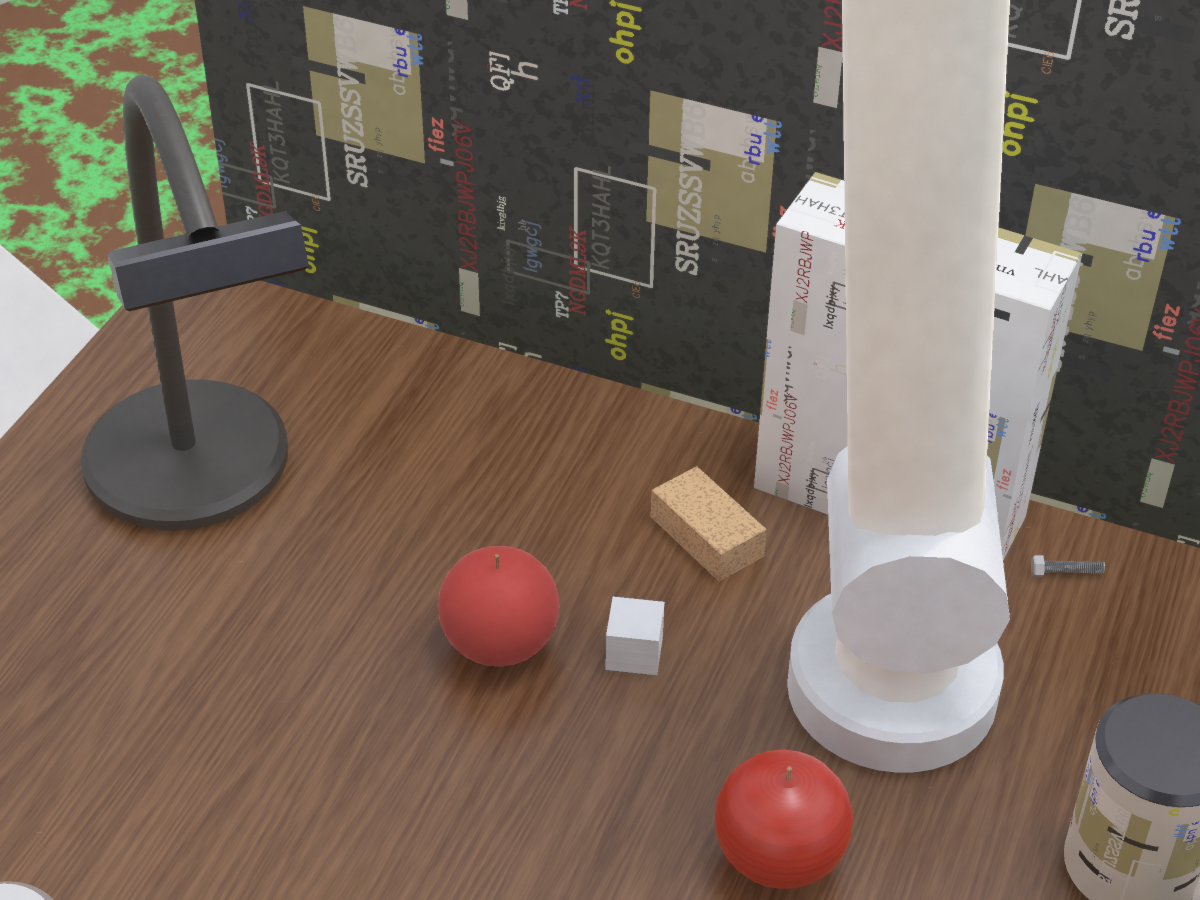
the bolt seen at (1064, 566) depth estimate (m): 1.3
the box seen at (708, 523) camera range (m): 1.3
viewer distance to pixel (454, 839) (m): 1.2
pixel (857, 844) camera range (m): 1.2
